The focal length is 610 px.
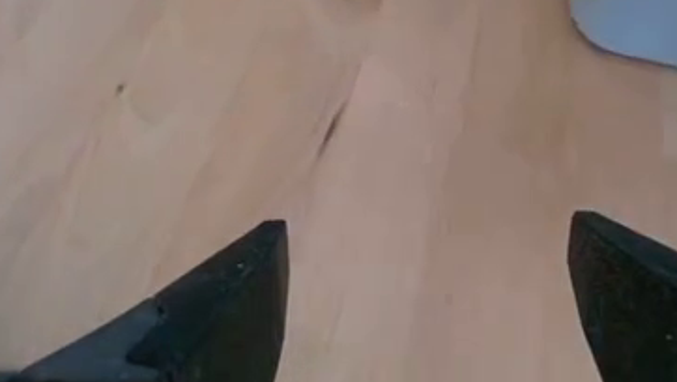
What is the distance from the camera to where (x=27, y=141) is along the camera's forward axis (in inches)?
9.46

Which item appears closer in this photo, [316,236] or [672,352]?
[672,352]

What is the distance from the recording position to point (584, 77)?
11.09 inches

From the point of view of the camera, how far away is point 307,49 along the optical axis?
27.3cm

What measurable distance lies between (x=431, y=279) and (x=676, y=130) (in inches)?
5.60

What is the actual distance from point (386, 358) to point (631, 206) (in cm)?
12.4

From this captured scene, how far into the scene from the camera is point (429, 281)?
0.759ft

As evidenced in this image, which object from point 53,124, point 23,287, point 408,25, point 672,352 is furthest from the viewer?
point 408,25

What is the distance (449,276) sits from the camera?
0.233 metres

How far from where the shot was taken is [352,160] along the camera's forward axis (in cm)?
25.1

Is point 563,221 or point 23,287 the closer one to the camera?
point 23,287

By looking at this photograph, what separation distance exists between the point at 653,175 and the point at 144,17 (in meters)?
0.235

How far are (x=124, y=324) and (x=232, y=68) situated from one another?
8.11 inches

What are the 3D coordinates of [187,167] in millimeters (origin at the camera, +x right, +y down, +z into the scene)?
(-59, -9, 242)

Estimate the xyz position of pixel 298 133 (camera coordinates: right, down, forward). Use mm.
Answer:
(-16, -24, 253)

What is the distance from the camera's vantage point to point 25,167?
23.6 centimetres

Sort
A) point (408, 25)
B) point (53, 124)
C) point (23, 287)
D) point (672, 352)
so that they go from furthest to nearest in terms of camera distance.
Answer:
point (408, 25) → point (53, 124) → point (23, 287) → point (672, 352)

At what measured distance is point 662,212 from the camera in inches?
10.02

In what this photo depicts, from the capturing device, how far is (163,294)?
7.9 cm

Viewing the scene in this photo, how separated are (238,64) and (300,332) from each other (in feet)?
0.387

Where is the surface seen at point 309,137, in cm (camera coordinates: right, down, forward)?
(-1.2, -2.2, 25.3)

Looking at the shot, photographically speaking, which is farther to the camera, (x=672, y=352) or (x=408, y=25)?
(x=408, y=25)
